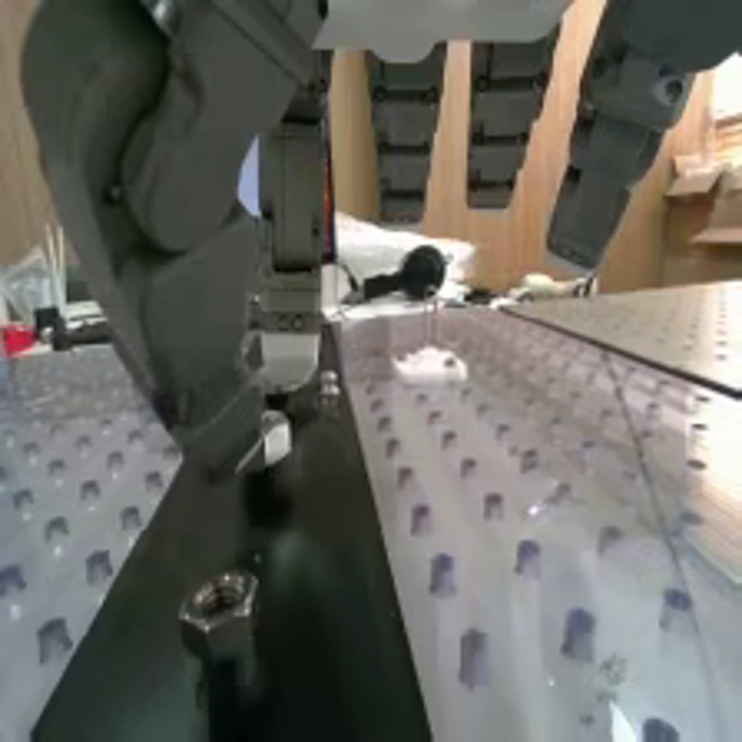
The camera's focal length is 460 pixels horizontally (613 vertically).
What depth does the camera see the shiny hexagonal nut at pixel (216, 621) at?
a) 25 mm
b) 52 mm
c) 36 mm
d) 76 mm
d
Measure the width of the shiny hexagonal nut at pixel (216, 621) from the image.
12 mm.
